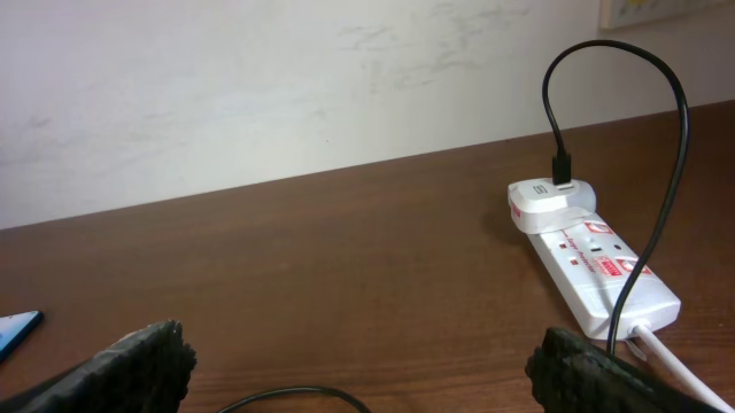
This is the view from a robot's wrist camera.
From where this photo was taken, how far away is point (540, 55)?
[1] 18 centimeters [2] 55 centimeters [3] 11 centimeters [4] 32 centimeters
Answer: 2
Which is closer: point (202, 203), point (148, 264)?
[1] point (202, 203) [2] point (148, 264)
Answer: 2
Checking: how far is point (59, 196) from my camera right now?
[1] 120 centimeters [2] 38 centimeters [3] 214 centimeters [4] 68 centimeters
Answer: 4
